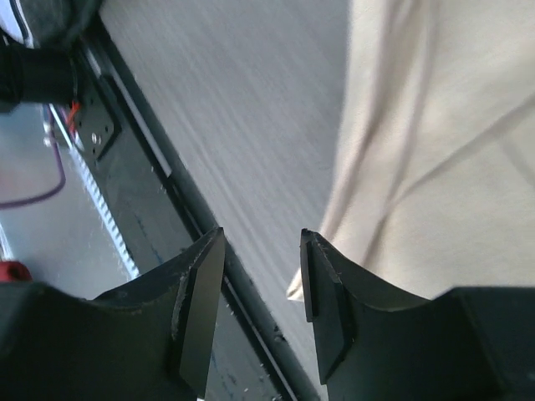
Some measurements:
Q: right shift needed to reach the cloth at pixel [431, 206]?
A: Yes
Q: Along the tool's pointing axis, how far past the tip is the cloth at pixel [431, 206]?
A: 4.1 cm
